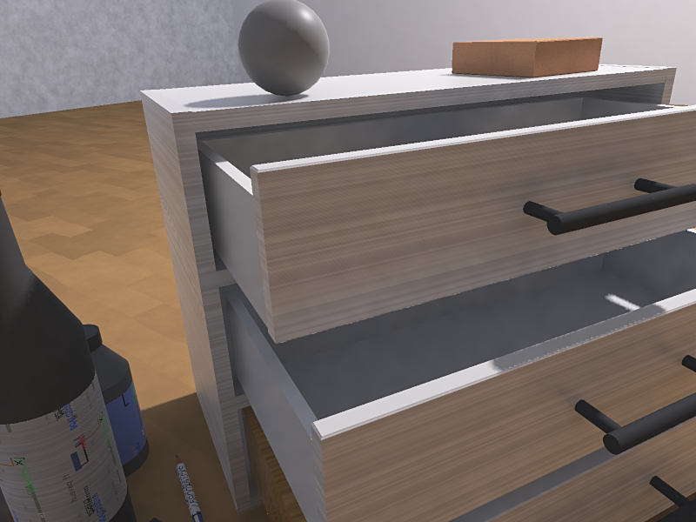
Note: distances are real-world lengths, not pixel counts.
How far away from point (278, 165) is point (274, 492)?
0.25 meters

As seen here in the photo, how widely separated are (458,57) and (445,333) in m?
0.26

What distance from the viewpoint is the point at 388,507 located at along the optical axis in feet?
0.84

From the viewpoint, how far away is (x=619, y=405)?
32.0 cm

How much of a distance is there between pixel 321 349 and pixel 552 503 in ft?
0.67

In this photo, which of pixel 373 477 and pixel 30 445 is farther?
pixel 30 445

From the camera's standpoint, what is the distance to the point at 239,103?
1.124ft

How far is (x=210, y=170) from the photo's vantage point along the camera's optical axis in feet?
1.11

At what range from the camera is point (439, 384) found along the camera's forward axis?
25.2cm

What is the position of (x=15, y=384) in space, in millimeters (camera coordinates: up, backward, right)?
(-75, -314, -201)

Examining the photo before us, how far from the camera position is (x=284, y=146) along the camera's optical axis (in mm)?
420

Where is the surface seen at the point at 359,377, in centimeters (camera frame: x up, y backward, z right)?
(-9.0, -40.4, 0.9)

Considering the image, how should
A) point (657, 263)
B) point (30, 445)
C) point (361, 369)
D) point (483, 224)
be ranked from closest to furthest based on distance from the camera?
point (483, 224) → point (30, 445) → point (361, 369) → point (657, 263)

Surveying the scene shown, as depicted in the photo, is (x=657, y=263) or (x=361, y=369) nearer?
(x=361, y=369)

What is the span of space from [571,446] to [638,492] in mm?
113

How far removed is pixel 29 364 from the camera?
0.32 metres

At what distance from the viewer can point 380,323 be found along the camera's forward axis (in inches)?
17.92

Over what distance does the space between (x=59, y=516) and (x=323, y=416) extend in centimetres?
19.3

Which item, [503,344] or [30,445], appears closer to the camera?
[30,445]

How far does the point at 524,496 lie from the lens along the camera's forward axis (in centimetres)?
31.7

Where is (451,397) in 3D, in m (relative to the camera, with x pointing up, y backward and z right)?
(-0.065, -0.249, 0.049)

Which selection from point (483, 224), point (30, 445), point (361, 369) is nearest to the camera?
point (483, 224)

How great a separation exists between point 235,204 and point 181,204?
0.08 meters
